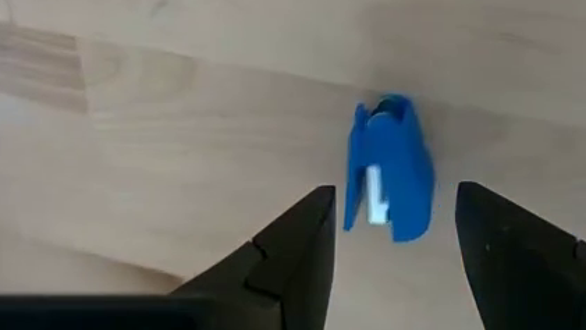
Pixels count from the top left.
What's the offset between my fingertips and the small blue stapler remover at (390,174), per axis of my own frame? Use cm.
0.0 cm to the left, 0.2 cm up, 0.9 cm forward
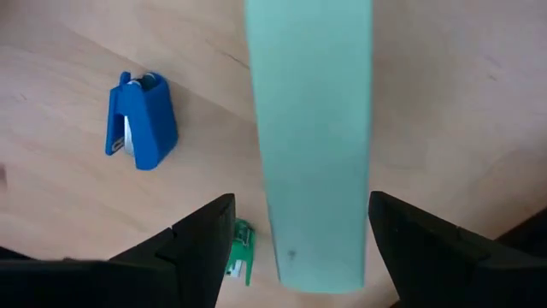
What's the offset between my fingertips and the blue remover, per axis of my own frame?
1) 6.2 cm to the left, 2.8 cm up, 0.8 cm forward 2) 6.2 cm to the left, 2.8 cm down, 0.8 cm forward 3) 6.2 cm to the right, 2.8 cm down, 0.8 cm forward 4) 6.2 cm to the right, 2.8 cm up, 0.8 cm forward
1)
